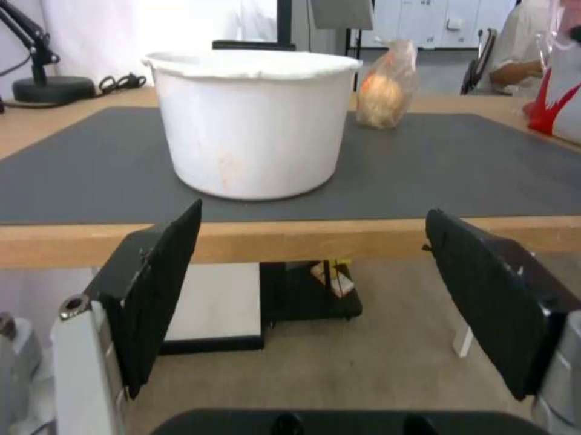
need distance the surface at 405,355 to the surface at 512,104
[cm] Approximately 77.5 cm
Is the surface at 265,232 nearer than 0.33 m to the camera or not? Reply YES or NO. YES
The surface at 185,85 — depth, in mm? Approximately 250 mm
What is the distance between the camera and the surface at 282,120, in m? Approximately 0.260 m
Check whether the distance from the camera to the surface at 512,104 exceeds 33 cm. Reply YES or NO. YES
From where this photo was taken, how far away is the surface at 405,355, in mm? Approximately 1190 mm
